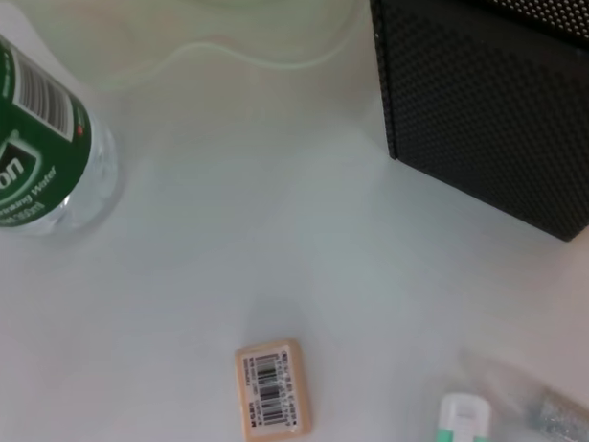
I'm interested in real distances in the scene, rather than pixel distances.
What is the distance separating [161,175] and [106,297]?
5.3 centimetres

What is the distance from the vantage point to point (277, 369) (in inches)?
7.81

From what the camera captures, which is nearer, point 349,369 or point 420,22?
point 420,22

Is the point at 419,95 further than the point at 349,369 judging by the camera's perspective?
No

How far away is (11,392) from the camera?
0.748 ft

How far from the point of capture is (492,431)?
191 millimetres

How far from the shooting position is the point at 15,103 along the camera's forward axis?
0.579 feet

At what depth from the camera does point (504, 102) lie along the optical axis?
0.136 metres

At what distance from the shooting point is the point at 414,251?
21.2cm

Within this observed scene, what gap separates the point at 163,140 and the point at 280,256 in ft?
0.238

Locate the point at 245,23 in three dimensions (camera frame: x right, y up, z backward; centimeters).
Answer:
(-2.1, 8.5, -25.2)

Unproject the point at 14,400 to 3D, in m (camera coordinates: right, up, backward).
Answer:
(-0.107, -0.069, -0.227)

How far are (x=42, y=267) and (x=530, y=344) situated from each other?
0.188m

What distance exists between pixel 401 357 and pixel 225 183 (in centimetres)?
9.6

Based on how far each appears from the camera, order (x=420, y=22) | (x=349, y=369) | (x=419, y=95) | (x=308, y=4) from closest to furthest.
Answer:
(x=420, y=22)
(x=419, y=95)
(x=349, y=369)
(x=308, y=4)

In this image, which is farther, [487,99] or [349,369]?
[349,369]

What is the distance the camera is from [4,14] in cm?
28.0

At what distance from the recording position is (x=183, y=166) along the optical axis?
24.0cm

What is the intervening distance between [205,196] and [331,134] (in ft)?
0.185

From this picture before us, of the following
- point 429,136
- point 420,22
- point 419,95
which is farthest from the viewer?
point 429,136

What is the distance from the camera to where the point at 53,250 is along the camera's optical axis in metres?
0.241

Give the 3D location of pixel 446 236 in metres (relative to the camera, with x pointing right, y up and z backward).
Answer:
(0.055, -0.006, -0.211)

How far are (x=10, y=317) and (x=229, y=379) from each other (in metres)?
0.095
